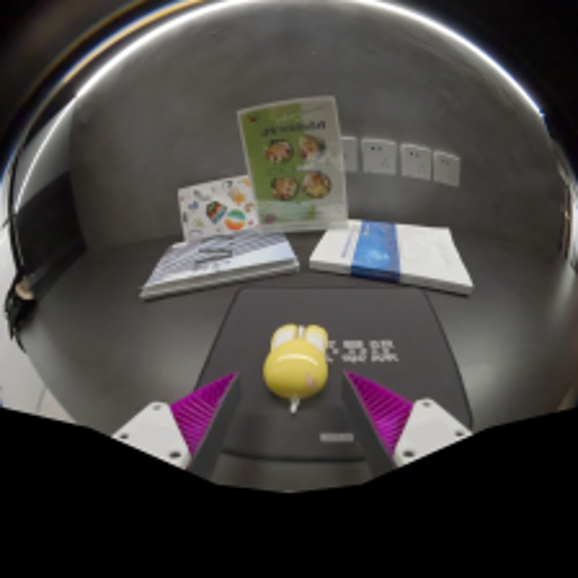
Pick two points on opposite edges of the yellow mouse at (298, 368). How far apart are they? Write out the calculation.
True size ~ 5.5 cm
Edge pixels: (264, 368), (326, 368)
Size in pixels = 326 - 264 = 62 px
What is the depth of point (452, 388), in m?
0.175
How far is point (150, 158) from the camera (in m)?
0.497
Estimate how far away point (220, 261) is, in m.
0.425
